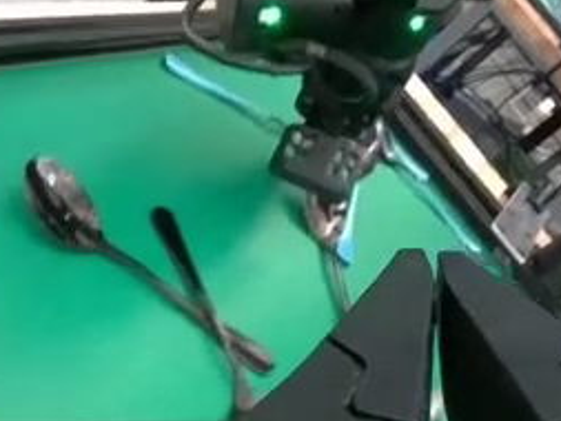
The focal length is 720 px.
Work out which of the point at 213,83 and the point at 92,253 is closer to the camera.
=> When the point at 213,83 and the point at 92,253 are compared by distance to the camera, the closer is the point at 92,253.
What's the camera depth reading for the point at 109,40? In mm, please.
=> The point at 109,40 appears at a camera distance of 484 mm.
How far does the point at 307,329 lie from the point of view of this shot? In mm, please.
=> The camera sees the point at 307,329 at a depth of 454 mm.
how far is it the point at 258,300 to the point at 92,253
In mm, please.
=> Going straight from the point at 258,300 to the point at 92,253 covers 108 mm.
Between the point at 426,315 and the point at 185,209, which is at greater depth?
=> Of the point at 426,315 and the point at 185,209, the one farther from the camera is the point at 185,209.
